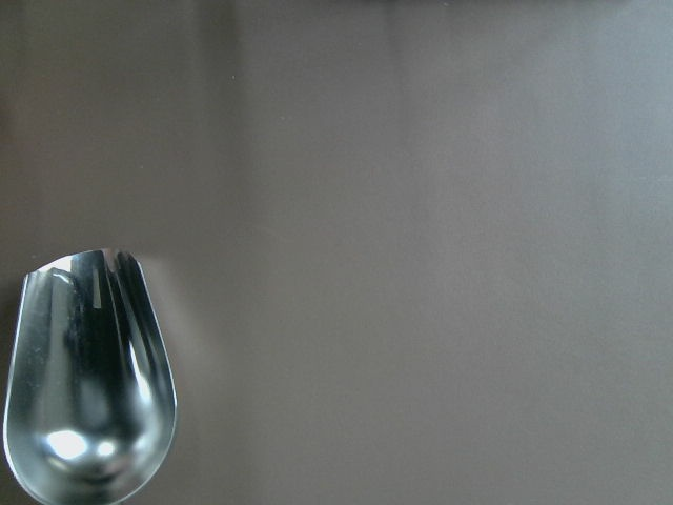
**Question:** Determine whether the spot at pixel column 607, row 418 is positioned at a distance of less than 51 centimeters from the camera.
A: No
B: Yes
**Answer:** B

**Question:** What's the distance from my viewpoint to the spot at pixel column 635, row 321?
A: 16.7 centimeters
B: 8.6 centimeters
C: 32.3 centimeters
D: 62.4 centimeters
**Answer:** C

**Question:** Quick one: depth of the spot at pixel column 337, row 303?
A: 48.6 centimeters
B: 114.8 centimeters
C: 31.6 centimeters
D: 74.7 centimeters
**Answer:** C

